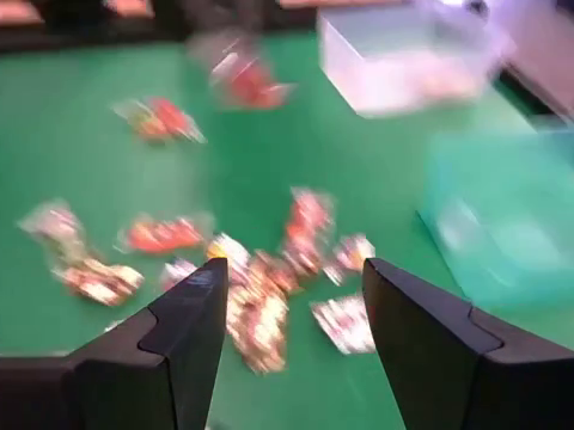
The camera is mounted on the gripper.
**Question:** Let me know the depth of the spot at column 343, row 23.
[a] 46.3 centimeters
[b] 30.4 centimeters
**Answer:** a

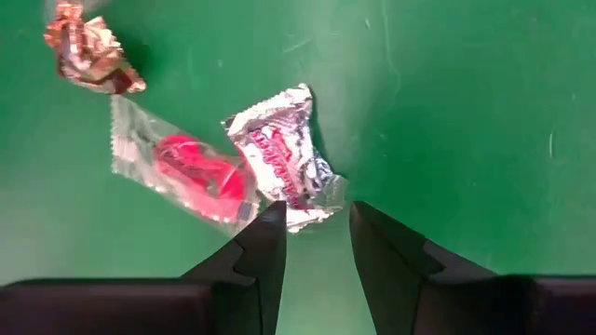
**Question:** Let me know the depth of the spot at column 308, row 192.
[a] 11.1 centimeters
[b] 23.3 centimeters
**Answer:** a

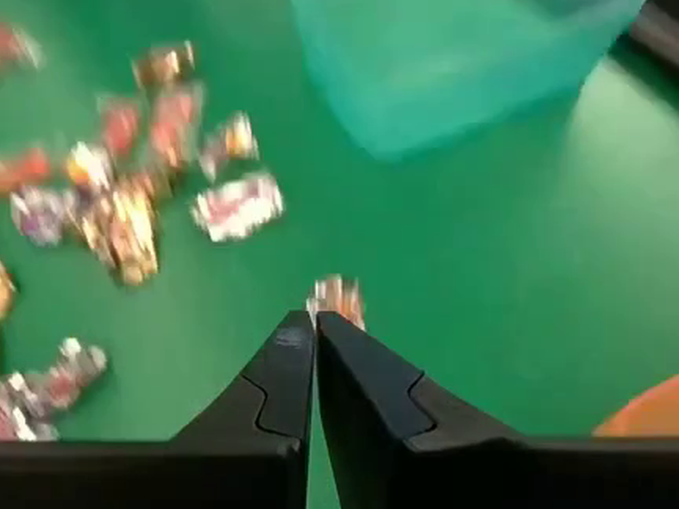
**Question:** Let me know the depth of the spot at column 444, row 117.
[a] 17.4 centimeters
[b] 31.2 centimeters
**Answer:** b

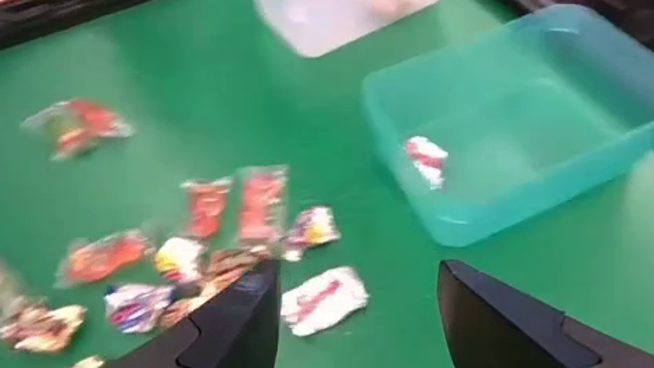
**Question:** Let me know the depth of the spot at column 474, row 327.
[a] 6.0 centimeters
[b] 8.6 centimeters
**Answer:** b

